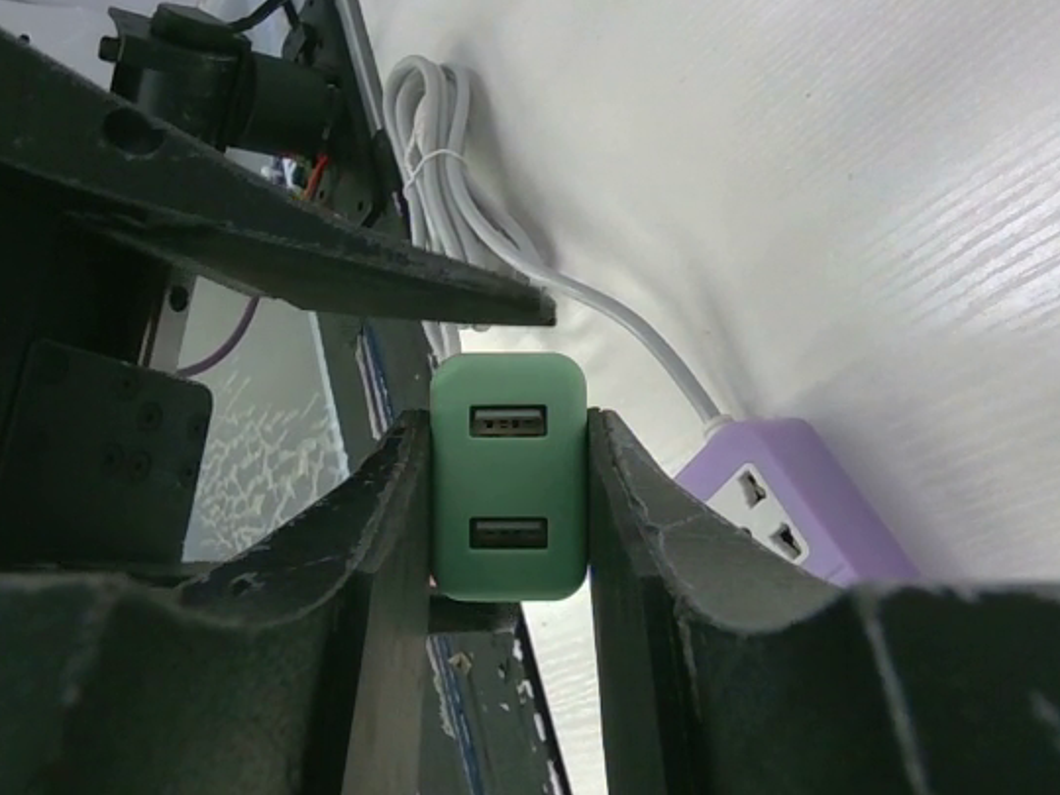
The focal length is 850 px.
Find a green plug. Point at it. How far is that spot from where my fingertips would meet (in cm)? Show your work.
Where the fingertips would meet: pixel (510, 424), depth ≈ 15.0 cm
Green plug: pixel (509, 399), depth ≈ 13.5 cm
Forward = object depth − fingertip depth = 13.5 − 15.0 = -1.5 cm
Right of the fingertips ≈ 0.0 cm
Down from the fingertips ≈ -0.6 cm
Total distance = √(forward² + right² + down²) = √((-1.5)² + 0.0² + (-0.6)²) = 1.6 cm
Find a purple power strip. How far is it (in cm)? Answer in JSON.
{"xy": [764, 474], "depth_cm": 25.9}
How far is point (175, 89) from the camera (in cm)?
46.6
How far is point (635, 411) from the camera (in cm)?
34.5
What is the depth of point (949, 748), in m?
0.030
